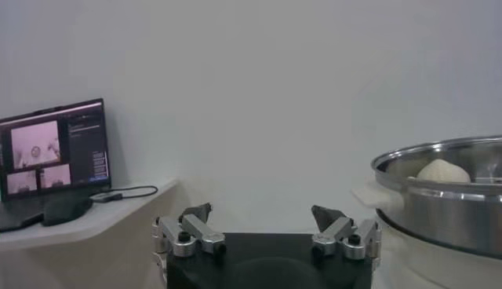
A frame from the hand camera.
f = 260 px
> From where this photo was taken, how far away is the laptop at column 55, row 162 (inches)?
29.1in
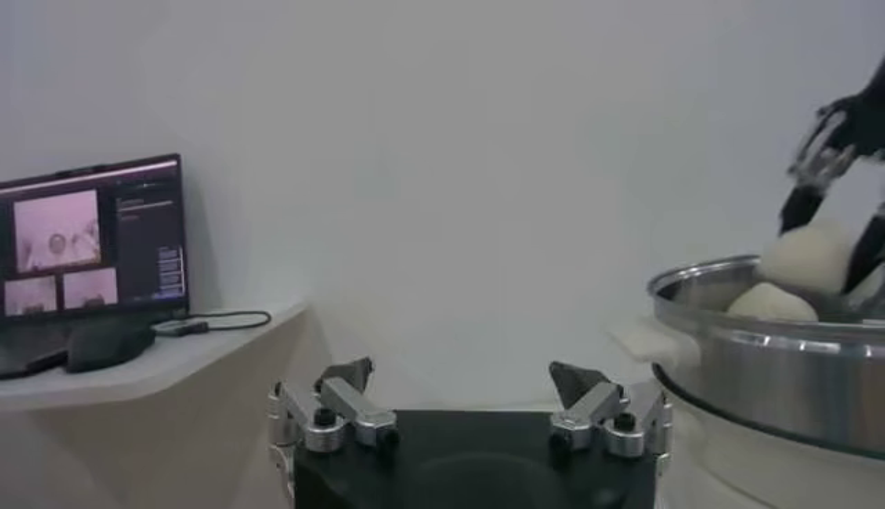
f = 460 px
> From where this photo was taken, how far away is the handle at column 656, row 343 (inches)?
13.5in
